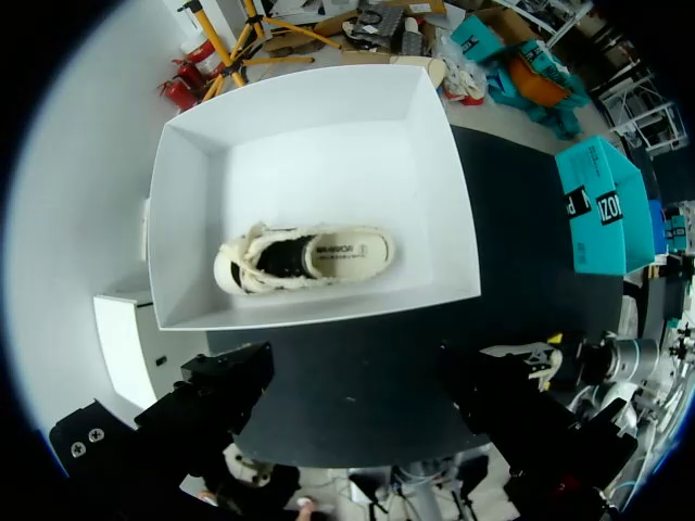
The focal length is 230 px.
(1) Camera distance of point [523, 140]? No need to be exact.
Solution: 105 centimeters
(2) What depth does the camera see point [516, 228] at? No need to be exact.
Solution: 35 centimeters
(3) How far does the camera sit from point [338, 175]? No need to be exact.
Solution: 34 centimeters
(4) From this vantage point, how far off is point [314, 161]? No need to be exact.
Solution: 34 centimeters
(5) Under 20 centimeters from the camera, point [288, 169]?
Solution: no
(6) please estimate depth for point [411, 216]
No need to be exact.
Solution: 34 centimeters
